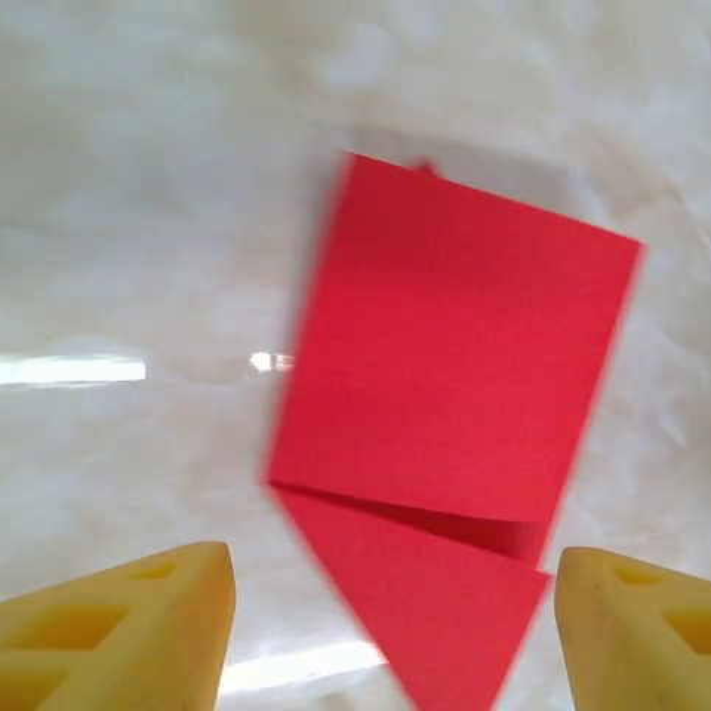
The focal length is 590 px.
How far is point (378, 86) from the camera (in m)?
0.175
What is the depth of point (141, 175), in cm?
15.7
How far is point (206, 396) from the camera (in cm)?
16.7
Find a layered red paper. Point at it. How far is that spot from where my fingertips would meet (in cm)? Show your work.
Where the fingertips would meet: pixel (396, 573), depth ≈ 9.4 cm
Layered red paper: pixel (465, 304), depth ≈ 17.2 cm
Ahead = object depth - fingertip depth = 17.2 - 9.4 = 7.8 cm
Right of the fingertips ≈ 2.1 cm
Down from the fingertips ≈ -5.1 cm
Total distance = √(ahead² + right² + down²) = √(7.8² + 2.1² + (-5.1)²) = 9.6 cm
